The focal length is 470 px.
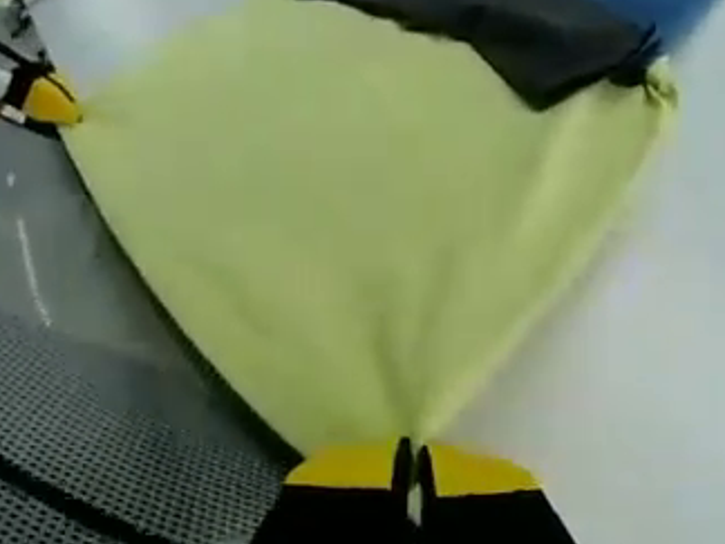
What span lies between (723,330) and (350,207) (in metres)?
0.17

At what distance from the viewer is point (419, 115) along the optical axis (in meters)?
0.23

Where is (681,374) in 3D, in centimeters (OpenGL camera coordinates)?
(11.6, -4.1, -14.4)

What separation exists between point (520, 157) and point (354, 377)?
0.12m

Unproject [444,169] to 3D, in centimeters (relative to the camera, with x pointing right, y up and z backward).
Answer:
(3.7, 4.7, -21.2)

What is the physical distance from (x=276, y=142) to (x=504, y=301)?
0.15 m

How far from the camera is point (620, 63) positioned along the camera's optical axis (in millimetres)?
206

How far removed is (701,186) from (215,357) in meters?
0.23

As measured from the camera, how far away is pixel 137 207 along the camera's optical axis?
0.26 meters

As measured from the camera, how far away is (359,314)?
18.3cm

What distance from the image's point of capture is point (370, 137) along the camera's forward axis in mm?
235

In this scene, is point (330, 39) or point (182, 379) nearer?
point (182, 379)

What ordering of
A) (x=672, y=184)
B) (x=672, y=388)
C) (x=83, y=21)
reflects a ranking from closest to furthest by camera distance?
(x=672, y=388)
(x=672, y=184)
(x=83, y=21)

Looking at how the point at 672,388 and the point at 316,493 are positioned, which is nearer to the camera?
the point at 316,493

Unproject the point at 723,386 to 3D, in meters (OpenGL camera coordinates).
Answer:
(0.132, -0.046, -0.135)

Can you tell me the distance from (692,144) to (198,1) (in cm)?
47.8

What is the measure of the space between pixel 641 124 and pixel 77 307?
0.33 m

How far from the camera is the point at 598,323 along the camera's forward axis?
0.17m

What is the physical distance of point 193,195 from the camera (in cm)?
24.6

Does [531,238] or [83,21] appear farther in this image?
[83,21]

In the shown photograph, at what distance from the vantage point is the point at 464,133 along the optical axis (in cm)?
22.2

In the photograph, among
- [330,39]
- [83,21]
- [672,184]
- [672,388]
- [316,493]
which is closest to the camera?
[316,493]

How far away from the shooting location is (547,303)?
171 millimetres
